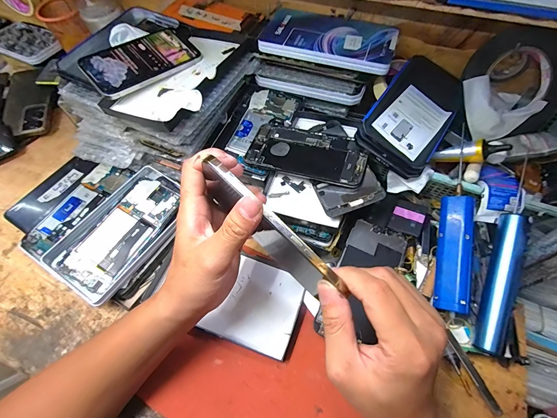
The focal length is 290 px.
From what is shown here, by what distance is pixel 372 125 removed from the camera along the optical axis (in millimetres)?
363

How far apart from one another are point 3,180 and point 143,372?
0.42 meters

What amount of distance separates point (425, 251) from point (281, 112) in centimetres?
28.5

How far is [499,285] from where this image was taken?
319 mm

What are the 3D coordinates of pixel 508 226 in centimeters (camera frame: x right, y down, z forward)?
(25.9, 2.0, 32.8)

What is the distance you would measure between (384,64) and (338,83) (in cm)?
7.9

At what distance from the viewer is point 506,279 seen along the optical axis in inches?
12.48

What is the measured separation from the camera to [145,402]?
1.016ft

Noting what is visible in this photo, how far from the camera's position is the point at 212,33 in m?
0.45

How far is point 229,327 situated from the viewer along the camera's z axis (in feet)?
1.11

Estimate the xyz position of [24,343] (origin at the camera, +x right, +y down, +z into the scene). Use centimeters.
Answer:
(-29.6, 15.6, 34.2)

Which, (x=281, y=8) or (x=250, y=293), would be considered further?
(x=281, y=8)

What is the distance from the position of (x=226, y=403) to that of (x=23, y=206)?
40.7 centimetres

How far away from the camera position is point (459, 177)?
14.02 inches

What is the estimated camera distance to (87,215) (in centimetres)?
39.9

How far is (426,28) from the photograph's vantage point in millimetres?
402

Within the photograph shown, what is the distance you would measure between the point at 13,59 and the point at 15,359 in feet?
2.00

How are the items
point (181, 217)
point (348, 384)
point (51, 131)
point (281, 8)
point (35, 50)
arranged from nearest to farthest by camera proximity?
1. point (348, 384)
2. point (181, 217)
3. point (281, 8)
4. point (51, 131)
5. point (35, 50)

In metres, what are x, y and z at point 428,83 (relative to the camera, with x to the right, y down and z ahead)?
(0.205, -0.172, 0.399)

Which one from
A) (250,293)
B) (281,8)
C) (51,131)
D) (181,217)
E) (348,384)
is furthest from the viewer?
(51,131)

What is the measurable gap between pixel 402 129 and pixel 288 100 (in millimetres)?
180

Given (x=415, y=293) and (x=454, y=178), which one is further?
(x=454, y=178)
